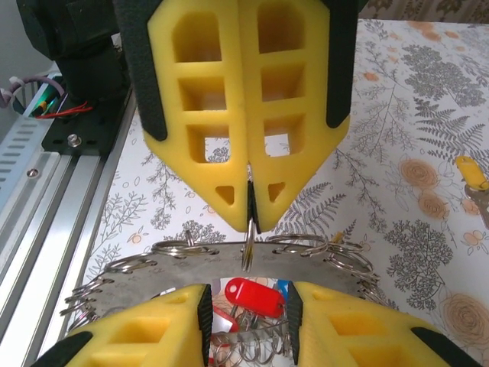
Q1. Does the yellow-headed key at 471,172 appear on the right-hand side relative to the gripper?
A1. yes

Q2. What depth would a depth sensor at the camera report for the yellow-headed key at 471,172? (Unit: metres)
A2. 0.318 metres

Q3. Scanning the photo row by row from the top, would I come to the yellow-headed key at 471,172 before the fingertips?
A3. yes

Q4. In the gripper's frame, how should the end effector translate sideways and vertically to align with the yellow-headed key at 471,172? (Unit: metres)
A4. 0.243 metres to the right, 0.052 metres down

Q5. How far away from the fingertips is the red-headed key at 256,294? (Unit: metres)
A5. 0.140 metres

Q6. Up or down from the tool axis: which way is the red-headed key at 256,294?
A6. down

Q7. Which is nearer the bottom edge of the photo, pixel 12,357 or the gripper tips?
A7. pixel 12,357

